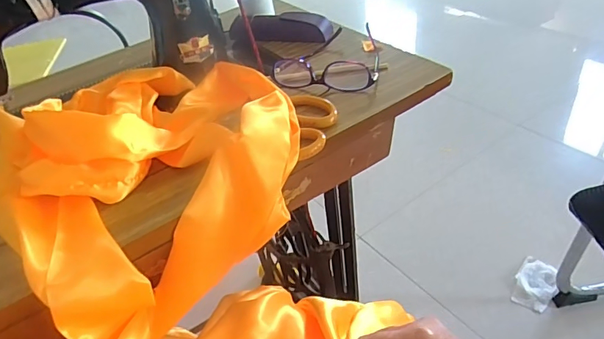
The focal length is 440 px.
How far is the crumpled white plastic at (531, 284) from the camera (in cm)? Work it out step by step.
Opposite edges: (545, 263), (526, 307)
Actual span: about 12.3 cm
Apparent span = sqrt((545 - 526)^2 + (307 - 263)^2) = 48 px
Distance from the camera = focal length * actual span / apparent span = 440 * 12.3 / 48 = 112.8 cm
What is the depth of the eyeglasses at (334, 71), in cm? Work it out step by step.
Opposite edges: (271, 78), (380, 68)
Actual span: about 14.1 cm
Apparent span = sqrt((380 - 271)^2 + (78 - 68)^2) = 109 px
Distance from the camera = focal length * actual span / apparent span = 440 * 14.1 / 109 = 56.9 cm
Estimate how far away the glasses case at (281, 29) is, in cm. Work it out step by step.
Opposite edges: (230, 25), (334, 28)
Actual span: about 15.4 cm
Apparent span = sqrt((334 - 230)^2 + (28 - 25)^2) = 104 px
Distance from the camera = focal length * actual span / apparent span = 440 * 15.4 / 104 = 65.2 cm
